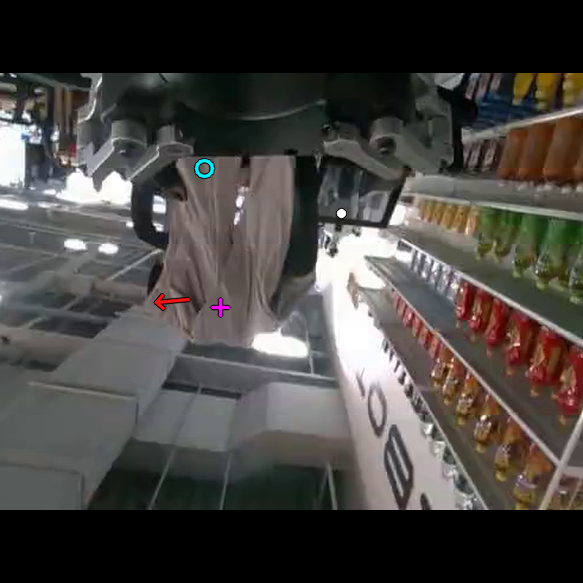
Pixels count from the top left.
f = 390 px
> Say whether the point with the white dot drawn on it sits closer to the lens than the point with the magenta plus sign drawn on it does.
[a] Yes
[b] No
b
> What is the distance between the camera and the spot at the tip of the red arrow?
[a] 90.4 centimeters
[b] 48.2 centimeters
a
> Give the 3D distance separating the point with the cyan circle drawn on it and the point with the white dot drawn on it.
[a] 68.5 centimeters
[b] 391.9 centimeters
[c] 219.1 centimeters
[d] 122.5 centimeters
d
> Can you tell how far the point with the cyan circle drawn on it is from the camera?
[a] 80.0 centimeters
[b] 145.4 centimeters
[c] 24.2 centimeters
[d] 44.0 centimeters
a
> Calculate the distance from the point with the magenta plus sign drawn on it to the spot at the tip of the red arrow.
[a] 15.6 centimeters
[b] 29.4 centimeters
a
